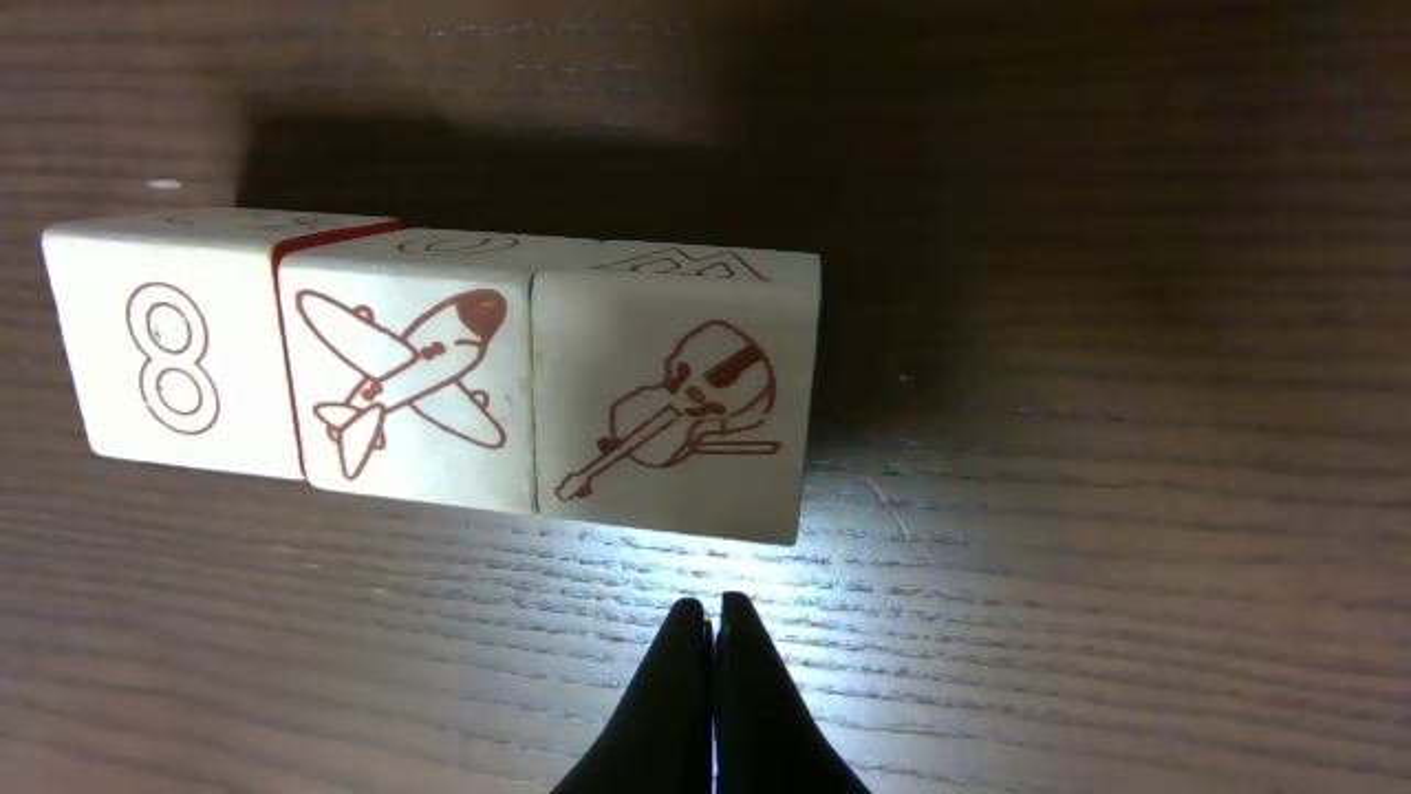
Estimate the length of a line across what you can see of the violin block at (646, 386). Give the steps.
Real span ≈ 3.0 cm
Edge pixels: (533, 377), (808, 399)
Span in pixels = √((808 - 533)² + (399 - 377)²) = 276 px
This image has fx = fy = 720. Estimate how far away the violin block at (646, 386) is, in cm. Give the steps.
Distance from the camera = focal length × real span / span in pixels = 720 × 3.0 / 276 = 7.8 cm
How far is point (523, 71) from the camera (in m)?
0.10
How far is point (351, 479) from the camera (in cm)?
8.7
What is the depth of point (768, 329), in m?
0.07
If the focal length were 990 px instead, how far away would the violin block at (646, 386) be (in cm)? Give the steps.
Distance from the camera = focal length × real span / span in pixels = 990 × 3.0 / 276 = 10.8 cm
